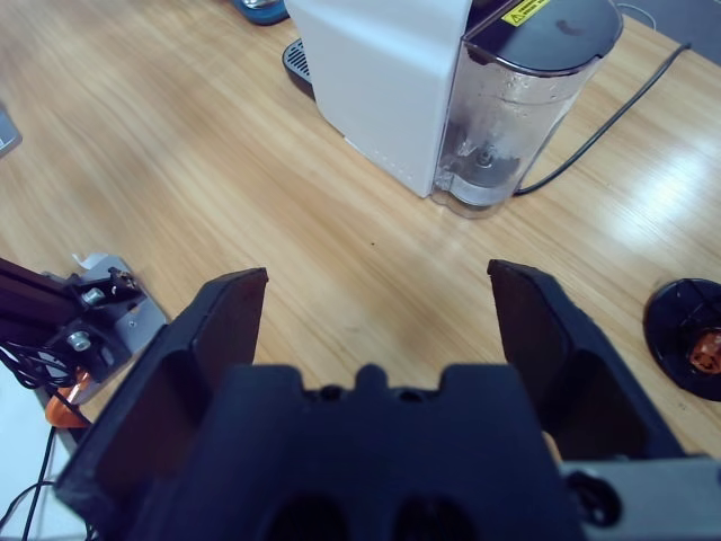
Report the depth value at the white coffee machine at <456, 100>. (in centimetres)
Approximately 24.0 centimeters.
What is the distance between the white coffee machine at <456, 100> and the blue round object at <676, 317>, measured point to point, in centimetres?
Approximately 27.0 centimeters.
